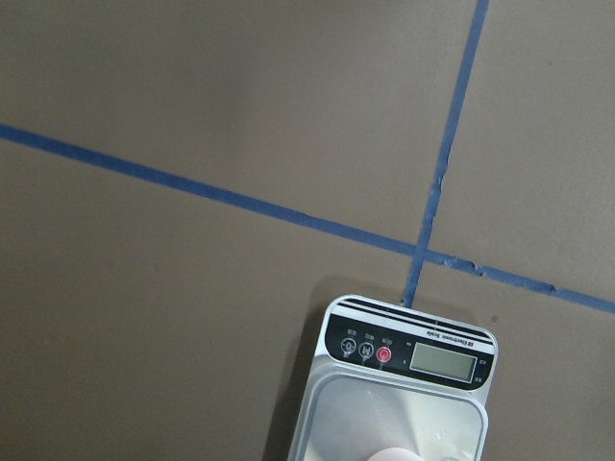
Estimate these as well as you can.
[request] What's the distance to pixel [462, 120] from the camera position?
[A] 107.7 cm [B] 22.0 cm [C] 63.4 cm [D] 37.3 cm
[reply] [D]
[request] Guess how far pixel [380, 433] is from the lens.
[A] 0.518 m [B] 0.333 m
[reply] [B]
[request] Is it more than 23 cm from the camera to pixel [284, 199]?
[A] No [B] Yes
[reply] [B]
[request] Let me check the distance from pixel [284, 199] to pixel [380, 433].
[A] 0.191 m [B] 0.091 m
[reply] [A]
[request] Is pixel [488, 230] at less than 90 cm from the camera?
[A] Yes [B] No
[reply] [A]
